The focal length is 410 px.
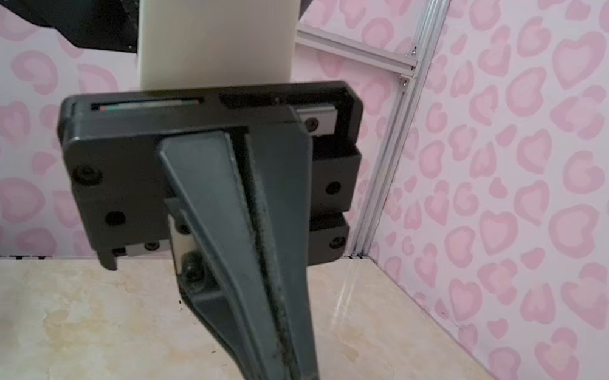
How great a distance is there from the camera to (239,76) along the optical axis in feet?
0.478

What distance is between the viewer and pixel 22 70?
609 mm

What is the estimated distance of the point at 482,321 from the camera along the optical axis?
69.7 cm

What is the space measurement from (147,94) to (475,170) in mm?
709

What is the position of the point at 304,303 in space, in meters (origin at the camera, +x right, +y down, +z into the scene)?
(0.000, 0.028, 0.103)

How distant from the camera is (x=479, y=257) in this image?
2.360 ft

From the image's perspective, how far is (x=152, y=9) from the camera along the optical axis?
12.1cm

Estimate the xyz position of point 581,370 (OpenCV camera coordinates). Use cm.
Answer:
(38.7, 23.8, 55.5)

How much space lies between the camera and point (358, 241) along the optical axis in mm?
969

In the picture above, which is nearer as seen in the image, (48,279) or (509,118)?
(48,279)

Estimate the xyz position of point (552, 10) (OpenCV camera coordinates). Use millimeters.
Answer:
(383, -258, 663)

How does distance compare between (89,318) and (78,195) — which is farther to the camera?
(89,318)

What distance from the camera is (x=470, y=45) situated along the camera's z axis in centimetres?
78.7

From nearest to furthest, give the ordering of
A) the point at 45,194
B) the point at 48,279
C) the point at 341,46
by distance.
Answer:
the point at 48,279
the point at 45,194
the point at 341,46

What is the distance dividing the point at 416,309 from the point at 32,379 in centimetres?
60.8

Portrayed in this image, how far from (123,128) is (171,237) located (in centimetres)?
3.8

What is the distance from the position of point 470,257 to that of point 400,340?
0.202 m

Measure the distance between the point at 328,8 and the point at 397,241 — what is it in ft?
1.527

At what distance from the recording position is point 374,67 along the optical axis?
2.776 feet

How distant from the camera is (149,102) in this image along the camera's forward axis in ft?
0.437

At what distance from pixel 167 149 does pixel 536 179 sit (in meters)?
0.668

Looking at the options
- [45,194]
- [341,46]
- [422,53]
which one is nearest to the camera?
[45,194]
